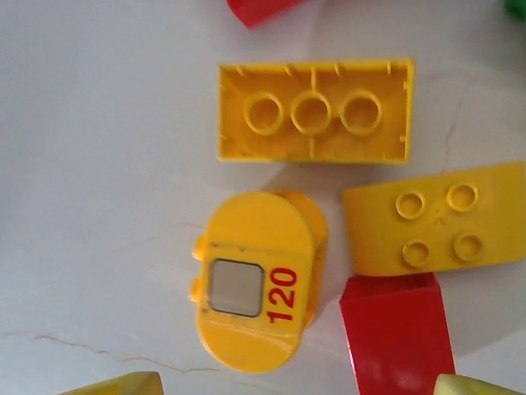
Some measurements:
- Which one, the curved yellow brick @ column 439, row 218 or the upturned long yellow brick @ column 317, row 112, is not the rightmost of the two?
[A] the upturned long yellow brick [B] the curved yellow brick
- A
- To slide the curved yellow brick @ column 439, row 218 toward the upturned long yellow brick @ column 317, row 112, which way do I push it, left or right, from the camera's view?
[A] left [B] right
- A
